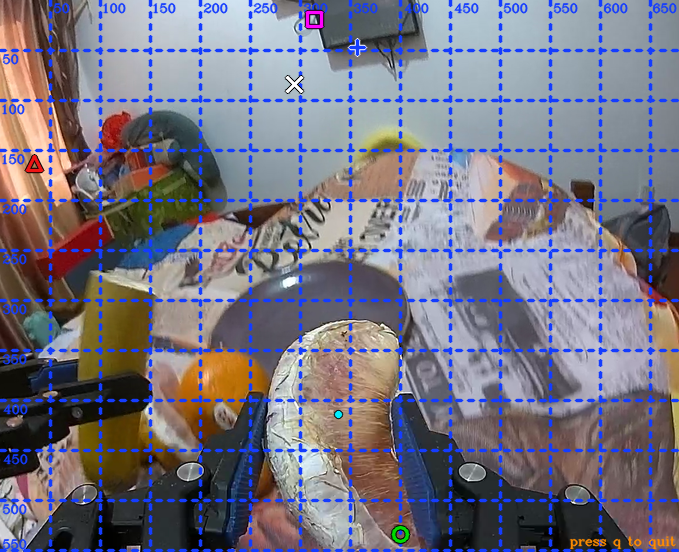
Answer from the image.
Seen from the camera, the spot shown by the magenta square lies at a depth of 1.28m.
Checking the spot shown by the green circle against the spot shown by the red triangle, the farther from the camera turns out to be the spot shown by the red triangle.
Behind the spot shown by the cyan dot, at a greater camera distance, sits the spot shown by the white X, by 1.36m.
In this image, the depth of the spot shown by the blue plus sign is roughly 1.31m.
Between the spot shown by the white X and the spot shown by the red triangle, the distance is 1.38m.
